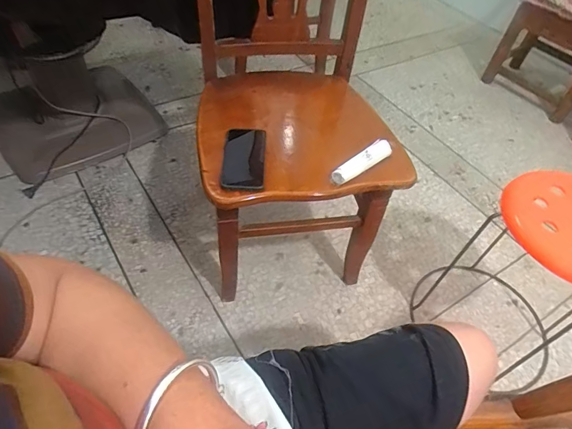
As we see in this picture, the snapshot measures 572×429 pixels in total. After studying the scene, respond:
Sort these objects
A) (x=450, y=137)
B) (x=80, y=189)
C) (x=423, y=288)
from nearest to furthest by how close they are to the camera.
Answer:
(x=423, y=288) → (x=80, y=189) → (x=450, y=137)

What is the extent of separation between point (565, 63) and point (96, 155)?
1.987 meters

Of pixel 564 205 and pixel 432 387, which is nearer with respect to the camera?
pixel 432 387

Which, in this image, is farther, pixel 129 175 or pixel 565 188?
pixel 129 175

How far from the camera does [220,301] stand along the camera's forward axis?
41.15 inches

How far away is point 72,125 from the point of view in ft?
4.515

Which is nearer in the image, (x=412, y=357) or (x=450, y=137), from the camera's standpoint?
(x=412, y=357)

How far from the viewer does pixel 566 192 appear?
755 mm

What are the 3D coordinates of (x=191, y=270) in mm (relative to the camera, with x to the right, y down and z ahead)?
(-257, 153, 1095)

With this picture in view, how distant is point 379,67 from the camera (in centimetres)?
183.2

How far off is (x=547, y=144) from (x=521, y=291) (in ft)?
2.243

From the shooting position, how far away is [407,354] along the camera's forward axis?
1.629 feet

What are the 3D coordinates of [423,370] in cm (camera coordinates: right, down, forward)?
(16.4, 18.6, 47.6)

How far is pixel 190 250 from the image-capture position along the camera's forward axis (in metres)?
1.146

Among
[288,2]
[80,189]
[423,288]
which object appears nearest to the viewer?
[288,2]

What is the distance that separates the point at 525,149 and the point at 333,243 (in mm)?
876

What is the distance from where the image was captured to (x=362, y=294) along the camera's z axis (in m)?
1.092

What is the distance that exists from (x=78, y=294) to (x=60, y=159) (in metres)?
1.272

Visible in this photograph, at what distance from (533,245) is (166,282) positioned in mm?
852

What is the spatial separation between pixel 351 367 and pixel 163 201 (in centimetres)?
91.9

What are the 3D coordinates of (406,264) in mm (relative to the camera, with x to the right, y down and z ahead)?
(350, 145, 1167)

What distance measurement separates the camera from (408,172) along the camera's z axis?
759 mm

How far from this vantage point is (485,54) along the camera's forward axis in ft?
6.157
